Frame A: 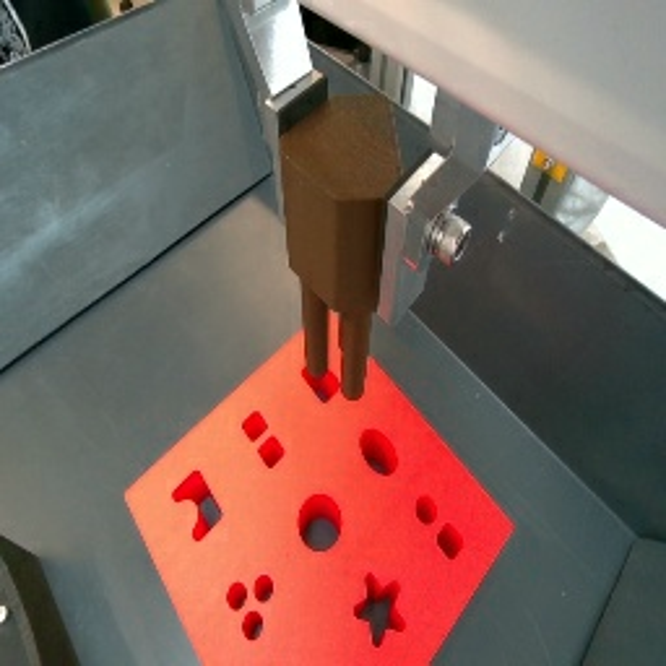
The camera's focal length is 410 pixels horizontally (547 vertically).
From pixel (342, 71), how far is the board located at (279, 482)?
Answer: 32 cm
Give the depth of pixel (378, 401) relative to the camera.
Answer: 37 cm
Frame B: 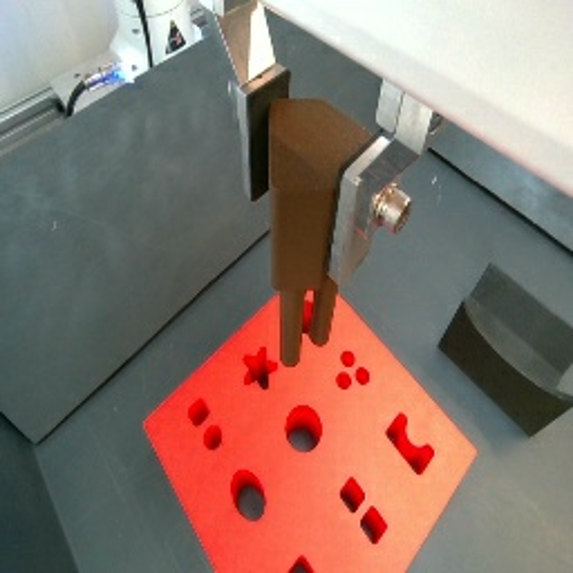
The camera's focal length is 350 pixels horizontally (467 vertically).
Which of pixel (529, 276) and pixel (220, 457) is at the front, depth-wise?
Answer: Pixel (220, 457)
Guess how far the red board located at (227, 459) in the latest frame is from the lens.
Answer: 33 cm
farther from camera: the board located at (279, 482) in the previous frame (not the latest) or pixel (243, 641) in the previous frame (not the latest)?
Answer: The board located at (279, 482) in the previous frame (not the latest)
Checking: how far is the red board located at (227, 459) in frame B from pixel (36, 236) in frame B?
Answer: 24 cm
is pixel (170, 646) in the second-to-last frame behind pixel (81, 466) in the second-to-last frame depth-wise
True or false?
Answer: False
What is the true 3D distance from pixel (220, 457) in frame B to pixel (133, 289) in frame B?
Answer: 18 cm
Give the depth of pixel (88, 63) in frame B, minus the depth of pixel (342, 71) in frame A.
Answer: 27 cm
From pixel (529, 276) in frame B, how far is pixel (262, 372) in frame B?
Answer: 38 cm
